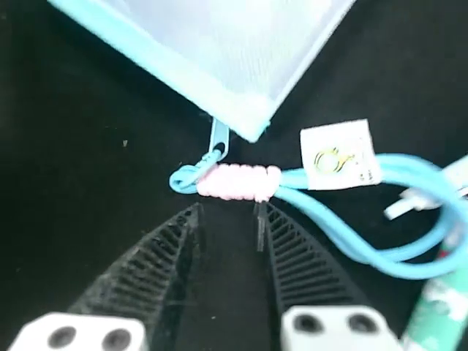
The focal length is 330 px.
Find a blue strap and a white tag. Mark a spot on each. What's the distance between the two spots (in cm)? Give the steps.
Blue strap: pixel (338, 232), depth ~ 14.4 cm
White tag: pixel (336, 155), depth ~ 14.7 cm
Offset across the image ~ 3.4 cm
Depth offset = 14.7 - 14.4 = 0.3 cm
Distance = sqrt(offset across the image**2 + depth offset**2) = sqrt(3.4**2 + 0.3**2) = 3.4 cm
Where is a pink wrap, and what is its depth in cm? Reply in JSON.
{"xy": [236, 182], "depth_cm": 14.3}
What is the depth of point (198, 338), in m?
0.166
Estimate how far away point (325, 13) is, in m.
0.143
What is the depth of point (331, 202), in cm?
15.5
